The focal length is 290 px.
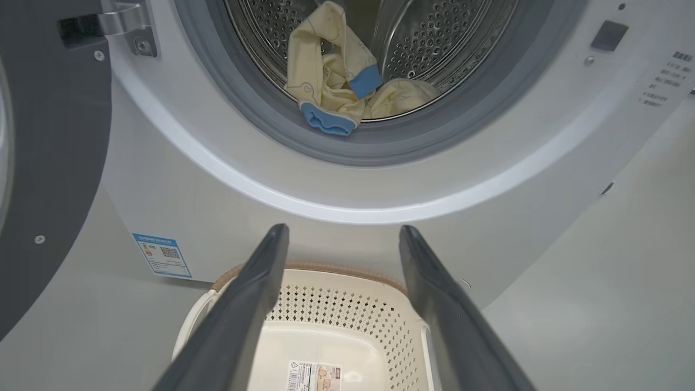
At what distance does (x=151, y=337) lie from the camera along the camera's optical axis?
436 millimetres

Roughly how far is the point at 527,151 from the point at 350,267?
0.275 metres

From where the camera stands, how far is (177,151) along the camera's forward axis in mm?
299

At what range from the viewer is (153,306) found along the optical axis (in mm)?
466

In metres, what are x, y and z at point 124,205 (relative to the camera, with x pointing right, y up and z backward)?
(-0.286, -0.013, -0.361)

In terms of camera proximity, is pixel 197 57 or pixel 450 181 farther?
pixel 450 181

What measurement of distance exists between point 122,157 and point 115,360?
314mm

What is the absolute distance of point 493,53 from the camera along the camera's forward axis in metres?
0.281

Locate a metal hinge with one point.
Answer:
(120, 23)

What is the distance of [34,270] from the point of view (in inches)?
8.70

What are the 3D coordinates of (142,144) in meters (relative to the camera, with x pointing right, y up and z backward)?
(-0.214, 0.053, -0.294)

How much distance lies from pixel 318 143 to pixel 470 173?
17.8 cm

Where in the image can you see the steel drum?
(449, 27)

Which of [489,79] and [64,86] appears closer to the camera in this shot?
[64,86]

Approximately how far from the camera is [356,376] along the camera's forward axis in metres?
0.441

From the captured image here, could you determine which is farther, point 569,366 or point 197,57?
point 569,366

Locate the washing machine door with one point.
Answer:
(56,164)

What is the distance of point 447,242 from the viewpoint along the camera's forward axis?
392 millimetres

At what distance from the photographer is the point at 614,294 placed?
0.648m

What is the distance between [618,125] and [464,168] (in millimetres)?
144
